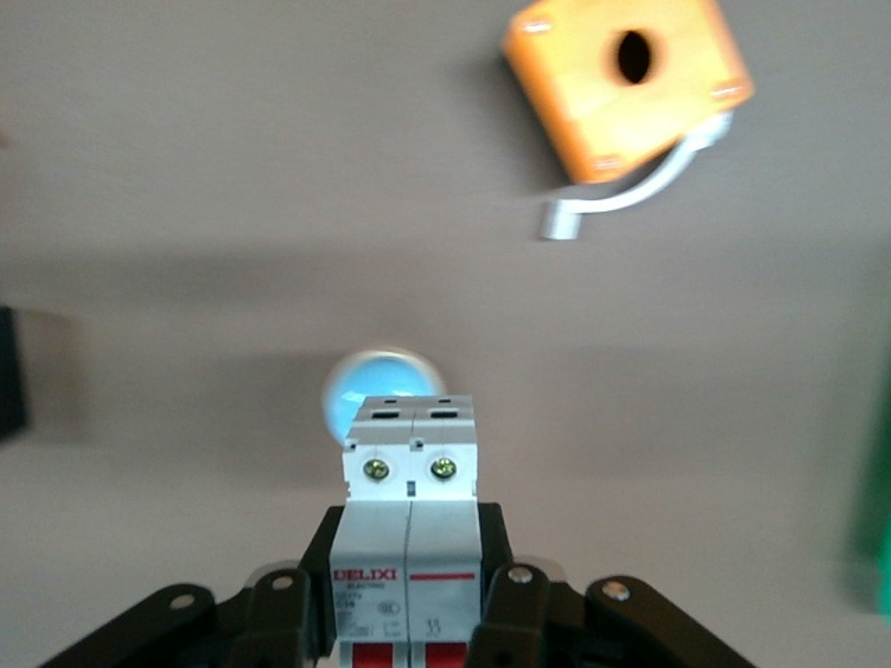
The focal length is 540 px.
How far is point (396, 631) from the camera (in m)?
0.13
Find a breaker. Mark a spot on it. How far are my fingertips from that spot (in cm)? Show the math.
Where the fingertips would meet: at (413, 532), depth: about 16.4 cm
Breaker: at (407, 553), depth: about 12.6 cm
Forward = object depth - fingertip depth = 12.6 - 16.4 = -3.8 cm
Right of the fingertips: about 0.1 cm
Down from the fingertips: about -0.9 cm
Distance = sqrt(forward^2 + right^2 + down^2) = sqrt((-3.8)^2 + 0.1^2 + (-0.9)^2) = 3.9 cm
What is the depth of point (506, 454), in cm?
33.1
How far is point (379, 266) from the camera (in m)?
0.30
